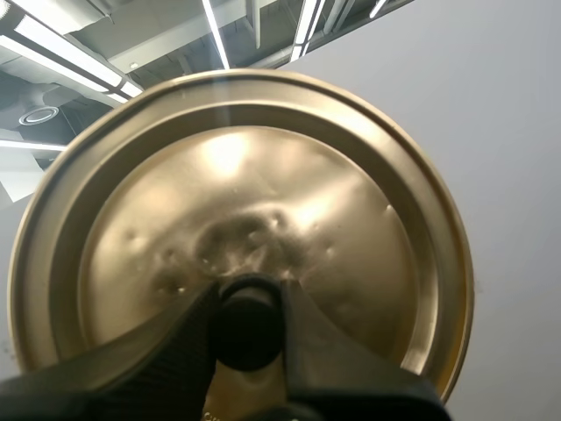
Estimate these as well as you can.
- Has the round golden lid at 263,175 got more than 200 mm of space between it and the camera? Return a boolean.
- False
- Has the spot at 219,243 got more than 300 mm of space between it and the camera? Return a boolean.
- False
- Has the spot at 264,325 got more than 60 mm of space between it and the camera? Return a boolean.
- True
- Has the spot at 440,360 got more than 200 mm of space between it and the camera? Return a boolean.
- False
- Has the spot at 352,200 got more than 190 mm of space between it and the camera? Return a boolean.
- False
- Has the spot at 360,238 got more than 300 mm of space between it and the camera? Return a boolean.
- False
